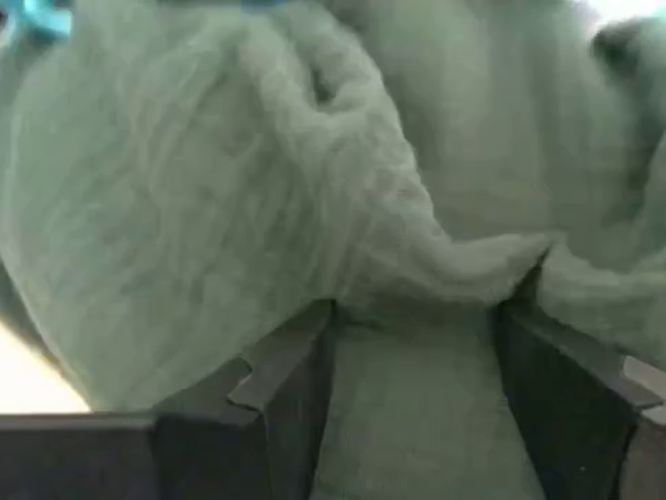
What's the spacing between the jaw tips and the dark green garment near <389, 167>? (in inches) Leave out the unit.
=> 1.6
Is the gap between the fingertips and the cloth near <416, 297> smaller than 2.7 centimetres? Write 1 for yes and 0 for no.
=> 1
